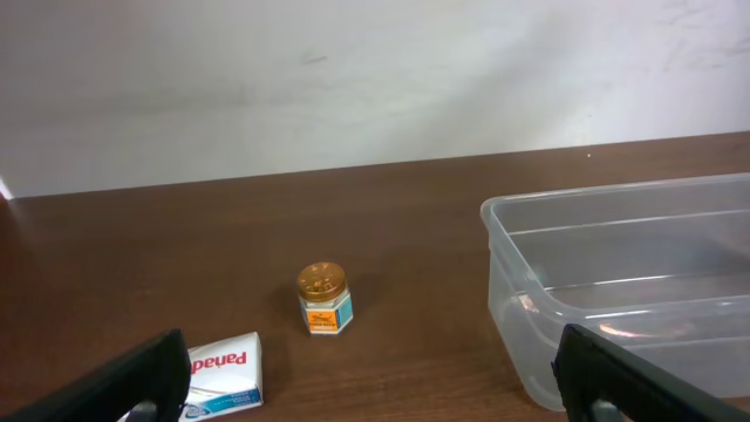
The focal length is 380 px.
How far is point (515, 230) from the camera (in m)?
0.302
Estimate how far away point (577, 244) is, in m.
0.314
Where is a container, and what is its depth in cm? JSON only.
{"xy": [621, 258], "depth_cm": 32.5}
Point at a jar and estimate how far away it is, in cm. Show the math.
Pixel: (321, 280)
Edge pixels: (319, 262), (331, 334)
Size in the image = √((331 - 319)² + (334 - 262)²) = 73 px
True size ≈ 5.9 cm
Depth = focal length · true size / size in the image = 380 · 5.9 / 73 = 30.7 cm
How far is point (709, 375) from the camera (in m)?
0.220
